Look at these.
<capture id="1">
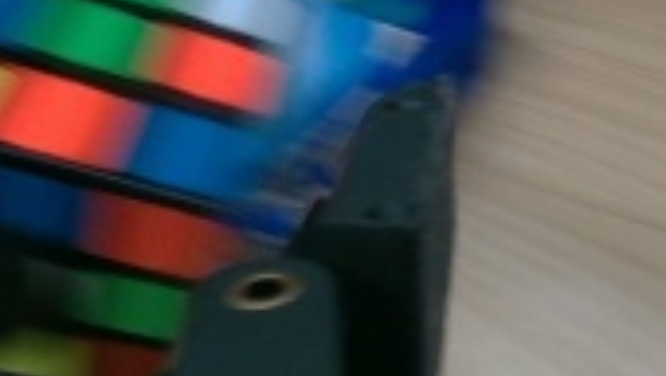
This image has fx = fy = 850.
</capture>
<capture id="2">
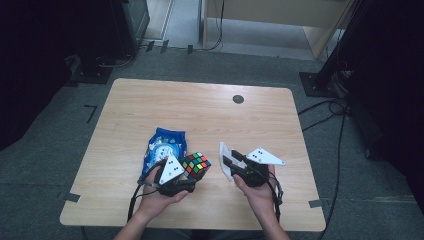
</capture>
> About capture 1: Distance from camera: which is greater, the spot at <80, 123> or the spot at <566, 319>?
Of the spot at <80, 123> and the spot at <566, 319>, the one farther from the camera is the spot at <566, 319>.
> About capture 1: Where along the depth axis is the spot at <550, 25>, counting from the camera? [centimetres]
Measured from the camera, the spot at <550, 25> is 31.8cm away.
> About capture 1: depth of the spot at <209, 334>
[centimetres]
The distance between the camera and the spot at <209, 334> comes out to 6.7cm.
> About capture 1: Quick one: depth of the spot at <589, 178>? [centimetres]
By my estimate, the spot at <589, 178> is 26.0cm from the camera.
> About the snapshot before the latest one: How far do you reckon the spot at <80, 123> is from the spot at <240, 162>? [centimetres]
A straight line from the spot at <80, 123> to the spot at <240, 162> would be 2.4cm long.
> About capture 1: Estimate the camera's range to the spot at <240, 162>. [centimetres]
The spot at <240, 162> lies at roughly 14.0cm from the camera.
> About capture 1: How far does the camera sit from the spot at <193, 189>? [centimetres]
The depth of the spot at <193, 189> is 13.5cm.
